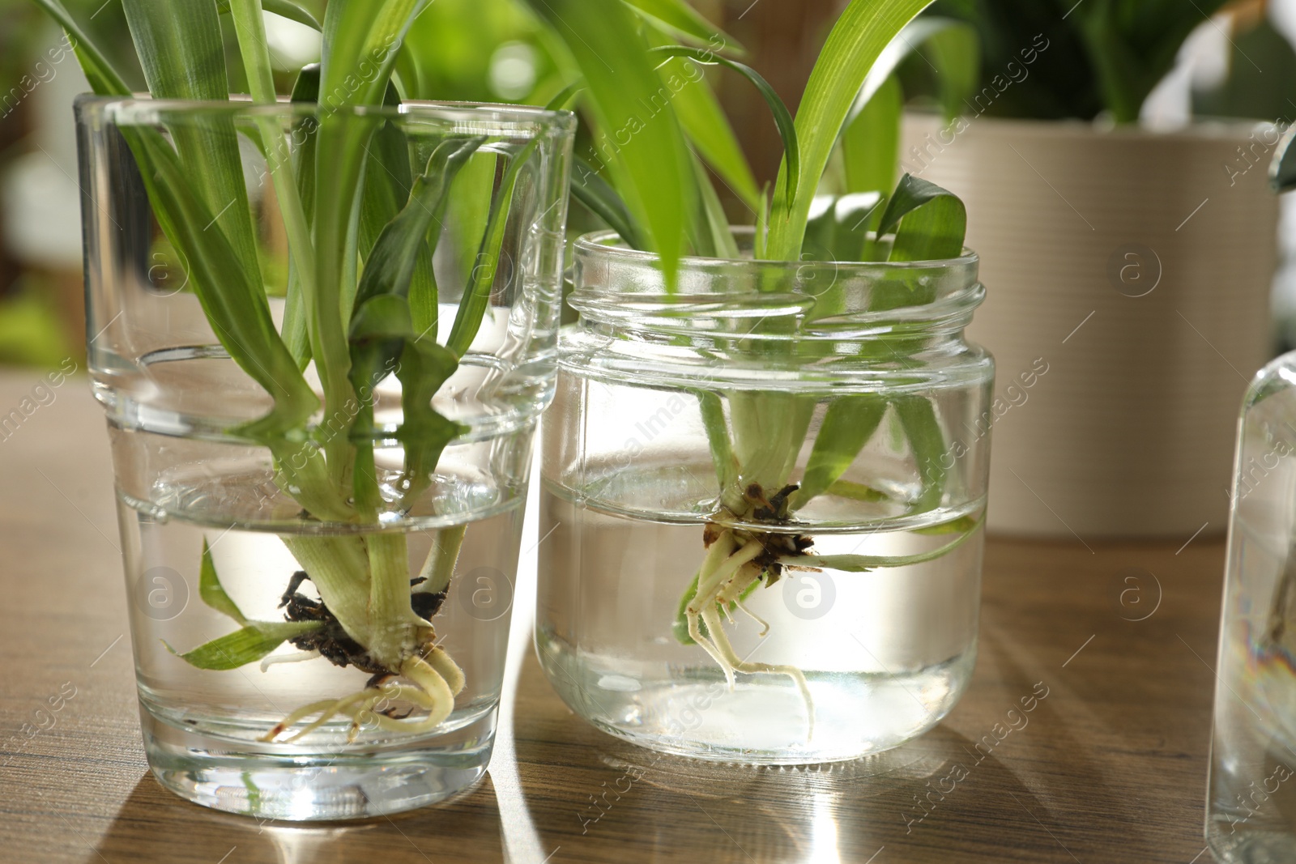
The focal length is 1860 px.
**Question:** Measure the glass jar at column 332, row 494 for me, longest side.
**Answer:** 120 millimetres

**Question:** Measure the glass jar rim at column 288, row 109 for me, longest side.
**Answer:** 82 millimetres

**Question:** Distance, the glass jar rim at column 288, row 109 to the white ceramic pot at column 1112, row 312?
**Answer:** 288 millimetres

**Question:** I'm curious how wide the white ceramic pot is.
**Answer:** 115 millimetres

